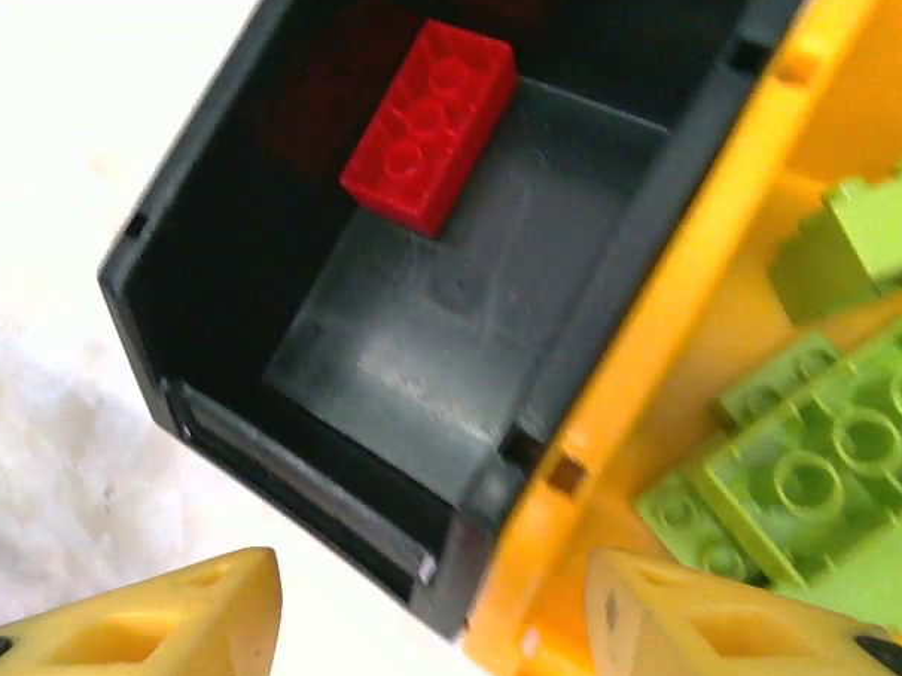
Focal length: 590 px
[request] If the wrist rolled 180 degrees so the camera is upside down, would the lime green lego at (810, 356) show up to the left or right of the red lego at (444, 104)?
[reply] Left
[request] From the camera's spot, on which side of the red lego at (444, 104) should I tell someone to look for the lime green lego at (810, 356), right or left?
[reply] Right
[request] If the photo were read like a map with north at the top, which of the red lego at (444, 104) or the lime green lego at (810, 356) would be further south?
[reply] The lime green lego
